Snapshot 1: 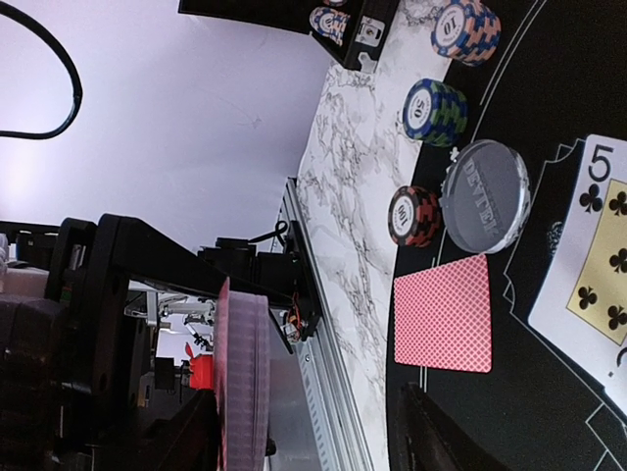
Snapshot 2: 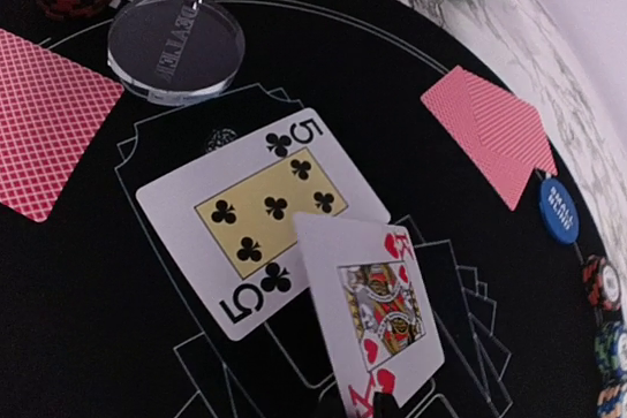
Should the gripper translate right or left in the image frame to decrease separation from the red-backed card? left
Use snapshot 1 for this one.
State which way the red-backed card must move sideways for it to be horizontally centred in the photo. left
